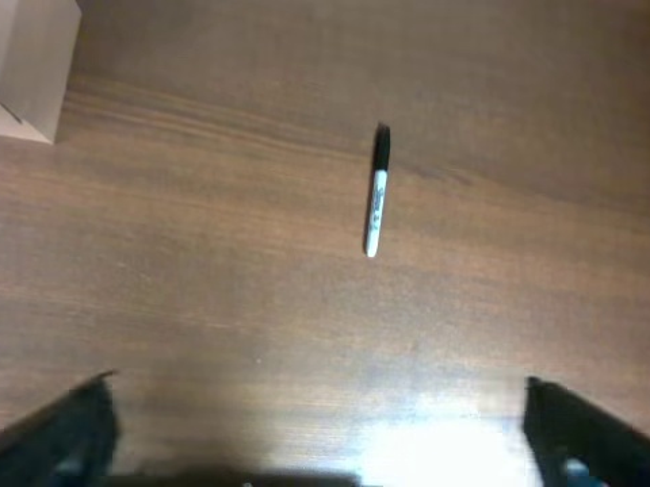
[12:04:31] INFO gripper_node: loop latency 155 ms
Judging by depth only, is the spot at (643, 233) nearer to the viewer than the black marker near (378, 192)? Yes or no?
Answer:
no
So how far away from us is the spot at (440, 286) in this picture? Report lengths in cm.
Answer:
45.2cm
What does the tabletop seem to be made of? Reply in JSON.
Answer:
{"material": "wood or wood-look laminate"}
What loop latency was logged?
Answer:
The logged loop latency was 155 ms.
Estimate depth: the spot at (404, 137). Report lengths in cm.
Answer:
46.7cm
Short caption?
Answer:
A marker on a brown tabletop
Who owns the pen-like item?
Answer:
Can't tell from the photo
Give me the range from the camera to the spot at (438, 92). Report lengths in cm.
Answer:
48.4cm
